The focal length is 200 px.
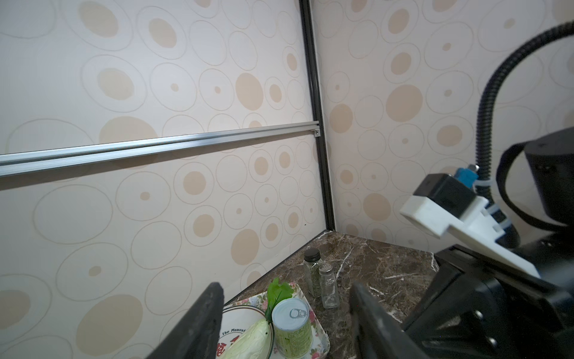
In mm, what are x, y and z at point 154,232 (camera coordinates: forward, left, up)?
(469, 305, -116)

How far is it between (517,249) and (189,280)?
60.2 cm

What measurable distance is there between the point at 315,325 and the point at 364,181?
1.712 feet

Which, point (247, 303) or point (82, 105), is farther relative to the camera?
point (247, 303)

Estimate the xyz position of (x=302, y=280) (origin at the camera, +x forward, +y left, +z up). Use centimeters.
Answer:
(58.7, -5.2, -27.5)

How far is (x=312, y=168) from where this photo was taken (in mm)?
867

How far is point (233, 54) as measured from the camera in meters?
0.597

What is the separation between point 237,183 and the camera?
2.033ft

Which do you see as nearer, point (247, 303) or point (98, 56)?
point (98, 56)

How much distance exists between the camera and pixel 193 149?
0.523 meters

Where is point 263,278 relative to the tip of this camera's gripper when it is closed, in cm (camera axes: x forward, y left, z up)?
(52.9, 6.3, -23.7)

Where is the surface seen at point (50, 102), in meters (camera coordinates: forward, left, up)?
(0.352, 0.410, 0.128)

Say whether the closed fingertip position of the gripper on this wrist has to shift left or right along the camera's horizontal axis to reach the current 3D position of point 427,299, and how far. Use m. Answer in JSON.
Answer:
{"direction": "right", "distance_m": 0.133}

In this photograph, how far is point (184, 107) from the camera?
50.6 centimetres

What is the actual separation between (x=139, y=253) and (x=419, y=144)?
0.818 metres

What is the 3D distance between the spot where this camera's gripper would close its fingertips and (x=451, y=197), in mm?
158

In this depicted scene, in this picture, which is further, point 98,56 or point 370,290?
point 370,290

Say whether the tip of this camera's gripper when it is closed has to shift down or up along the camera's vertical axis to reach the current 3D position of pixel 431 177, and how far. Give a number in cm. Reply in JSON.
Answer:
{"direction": "up", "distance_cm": 5.3}

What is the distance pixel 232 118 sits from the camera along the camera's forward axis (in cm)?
59.7

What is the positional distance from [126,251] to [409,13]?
36.80 inches

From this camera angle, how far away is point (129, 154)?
0.406 metres

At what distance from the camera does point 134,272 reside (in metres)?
0.442

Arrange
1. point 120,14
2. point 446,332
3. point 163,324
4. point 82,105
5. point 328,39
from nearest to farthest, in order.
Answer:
point 446,332 < point 82,105 < point 120,14 < point 163,324 < point 328,39

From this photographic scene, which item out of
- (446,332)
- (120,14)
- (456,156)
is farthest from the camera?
(456,156)

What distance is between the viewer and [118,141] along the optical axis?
0.416 metres

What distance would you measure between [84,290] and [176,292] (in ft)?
0.575

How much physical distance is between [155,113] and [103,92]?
0.091 meters
